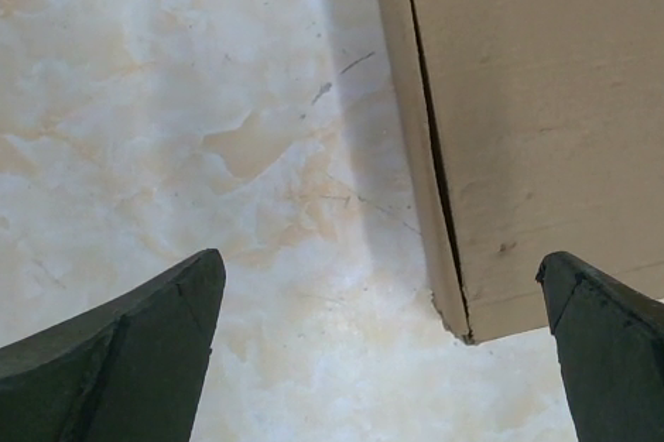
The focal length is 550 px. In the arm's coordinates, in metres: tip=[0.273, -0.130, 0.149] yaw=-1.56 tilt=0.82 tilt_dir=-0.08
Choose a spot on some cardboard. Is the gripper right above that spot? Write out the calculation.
Cardboard: at (609, 38)
Spot straight below the gripper: (367, 218)
Error right in the picture ≈ 0.096 m
Error up in the picture ≈ 0.078 m
Picture right, in the arm's axes = (cos(yaw), sin(yaw)) = (cos(-1.56), sin(-1.56)) = (0.011, -1.000)
Picture up, in the arm's axes = (-sin(yaw), cos(yaw)) = (1.000, 0.011)
Move = error right · picture right + error up · picture up = 0.096 · (0.011, -1.000) + 0.078 · (1.000, 0.011) = (0.079, -0.095) m
Goal = tip + move = (0.273, -0.130) + (0.079, -0.095) = (0.352, -0.225) m
Distance to move = √(0.079² + (-0.095)²) = 0.124 m
Lined up (within 0.02 m)? 0.124 ≥ 0.02, so no
